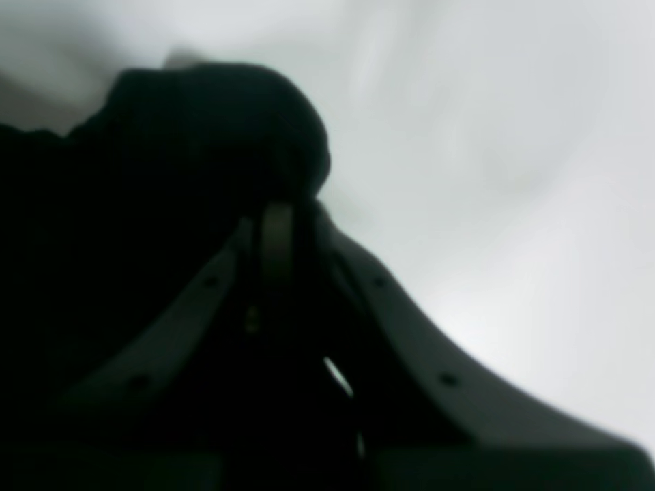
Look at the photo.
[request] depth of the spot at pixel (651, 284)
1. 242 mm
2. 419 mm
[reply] 1. 242 mm
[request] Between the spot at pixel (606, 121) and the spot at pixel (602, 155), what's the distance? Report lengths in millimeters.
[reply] 20 mm.
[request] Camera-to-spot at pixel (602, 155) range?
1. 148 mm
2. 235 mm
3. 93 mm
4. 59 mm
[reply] 2. 235 mm
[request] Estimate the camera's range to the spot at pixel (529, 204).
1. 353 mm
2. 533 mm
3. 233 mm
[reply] 3. 233 mm
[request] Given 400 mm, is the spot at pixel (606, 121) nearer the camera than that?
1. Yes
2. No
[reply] 1. Yes
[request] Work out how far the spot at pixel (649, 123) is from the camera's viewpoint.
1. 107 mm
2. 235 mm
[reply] 2. 235 mm
